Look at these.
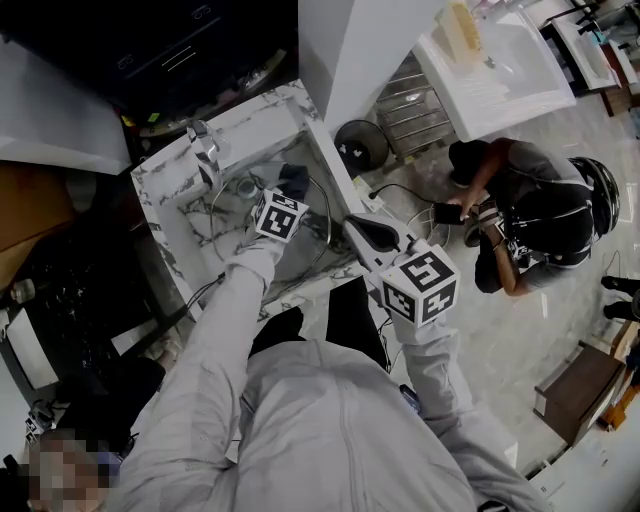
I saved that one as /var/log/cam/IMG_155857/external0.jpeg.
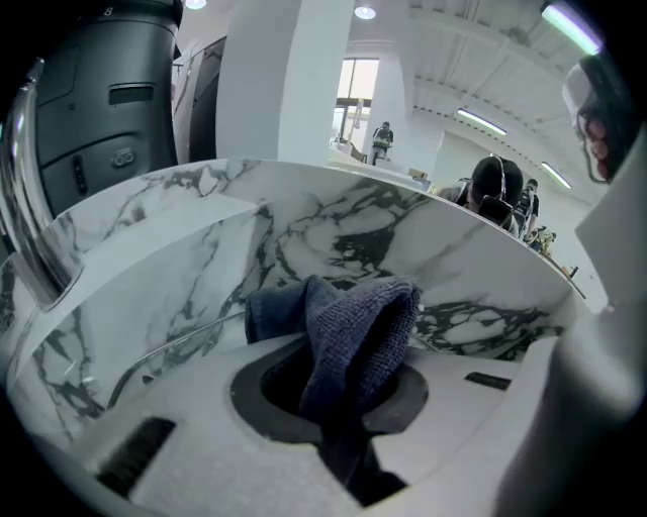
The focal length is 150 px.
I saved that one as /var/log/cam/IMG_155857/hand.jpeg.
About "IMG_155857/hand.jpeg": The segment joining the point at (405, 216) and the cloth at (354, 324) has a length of 81 millimeters.
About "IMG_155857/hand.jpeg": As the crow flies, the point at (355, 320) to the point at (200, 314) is 135 millimeters.
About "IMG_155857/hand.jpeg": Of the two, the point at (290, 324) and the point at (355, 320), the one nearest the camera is the point at (355, 320).
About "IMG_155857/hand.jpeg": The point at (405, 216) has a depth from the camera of 98 millimeters.
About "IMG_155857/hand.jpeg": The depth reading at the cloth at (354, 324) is 65 millimeters.
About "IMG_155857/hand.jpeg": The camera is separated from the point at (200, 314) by 111 millimeters.
